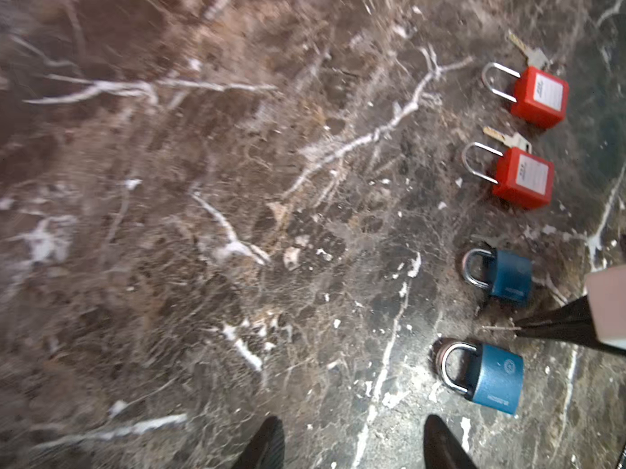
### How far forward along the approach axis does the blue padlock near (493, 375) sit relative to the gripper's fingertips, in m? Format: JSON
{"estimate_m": 0.111}

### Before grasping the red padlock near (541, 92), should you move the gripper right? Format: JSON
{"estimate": true}

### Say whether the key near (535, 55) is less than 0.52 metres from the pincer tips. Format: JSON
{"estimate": true}

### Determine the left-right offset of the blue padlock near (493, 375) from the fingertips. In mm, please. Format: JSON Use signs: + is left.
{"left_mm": -114}

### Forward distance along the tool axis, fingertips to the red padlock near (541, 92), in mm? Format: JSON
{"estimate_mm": 256}

